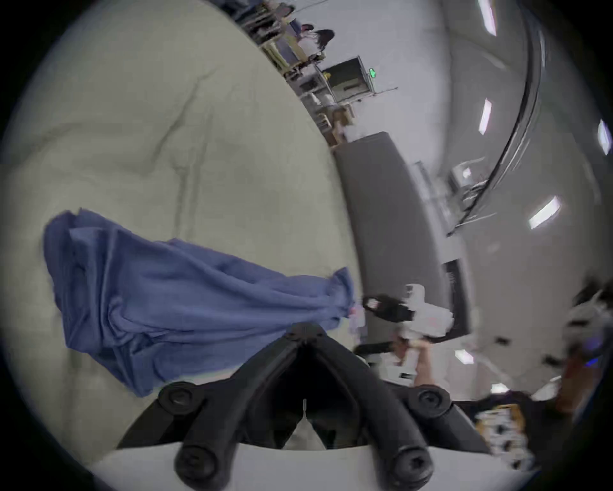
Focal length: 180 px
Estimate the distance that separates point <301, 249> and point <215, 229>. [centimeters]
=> approx 26.6 cm
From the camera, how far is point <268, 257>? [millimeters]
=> Its depth is about 316 mm.
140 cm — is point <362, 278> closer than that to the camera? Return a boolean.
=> True
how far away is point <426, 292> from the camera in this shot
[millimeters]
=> The camera is 837 mm from point <426, 292>.
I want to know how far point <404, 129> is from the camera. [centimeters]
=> Roughly 594.6 cm from the viewpoint.
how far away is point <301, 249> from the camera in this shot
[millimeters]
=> Estimated at 459 mm.
